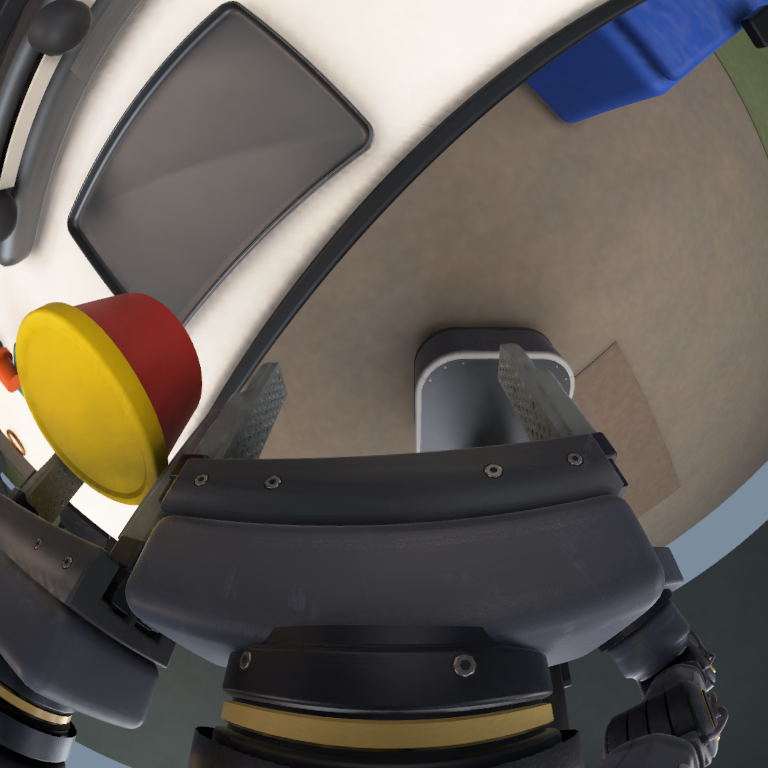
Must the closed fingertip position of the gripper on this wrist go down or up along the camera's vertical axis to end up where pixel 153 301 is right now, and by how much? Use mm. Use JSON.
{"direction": "up", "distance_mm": 29}

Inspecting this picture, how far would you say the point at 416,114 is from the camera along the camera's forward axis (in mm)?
183

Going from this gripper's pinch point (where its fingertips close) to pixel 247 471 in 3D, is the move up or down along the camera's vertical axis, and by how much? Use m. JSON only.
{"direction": "down", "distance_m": 0.029}

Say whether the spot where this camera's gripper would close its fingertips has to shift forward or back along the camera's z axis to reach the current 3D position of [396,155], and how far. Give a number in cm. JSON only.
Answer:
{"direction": "forward", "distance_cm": 3.9}

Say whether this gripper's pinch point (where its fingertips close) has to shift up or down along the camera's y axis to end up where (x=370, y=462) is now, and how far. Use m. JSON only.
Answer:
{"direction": "down", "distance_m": 0.025}

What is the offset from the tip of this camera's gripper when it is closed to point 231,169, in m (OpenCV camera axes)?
(-0.123, -0.163, 0.042)

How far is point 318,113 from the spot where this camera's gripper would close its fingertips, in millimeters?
198

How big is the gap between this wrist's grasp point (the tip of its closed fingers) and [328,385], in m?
1.066

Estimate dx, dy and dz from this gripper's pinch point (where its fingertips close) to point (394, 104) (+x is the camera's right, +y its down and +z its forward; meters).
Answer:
(0.005, -0.194, 0.016)

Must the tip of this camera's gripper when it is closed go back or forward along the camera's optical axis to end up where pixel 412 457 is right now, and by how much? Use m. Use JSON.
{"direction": "back", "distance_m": 0.088}

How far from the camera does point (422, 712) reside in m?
0.026

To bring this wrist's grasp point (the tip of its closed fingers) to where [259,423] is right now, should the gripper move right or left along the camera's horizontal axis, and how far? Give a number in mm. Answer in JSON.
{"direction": "left", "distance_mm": 56}

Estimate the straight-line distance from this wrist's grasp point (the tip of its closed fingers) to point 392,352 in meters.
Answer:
0.966

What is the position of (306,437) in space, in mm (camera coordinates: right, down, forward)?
(-324, 224, 1350)

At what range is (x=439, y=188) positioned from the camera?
838mm

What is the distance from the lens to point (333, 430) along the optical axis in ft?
4.327

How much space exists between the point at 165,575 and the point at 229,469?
0.108ft

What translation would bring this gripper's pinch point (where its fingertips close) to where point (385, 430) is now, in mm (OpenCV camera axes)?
(3, 190, 1137)

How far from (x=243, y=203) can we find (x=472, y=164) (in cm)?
83.6

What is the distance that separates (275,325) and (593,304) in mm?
1102
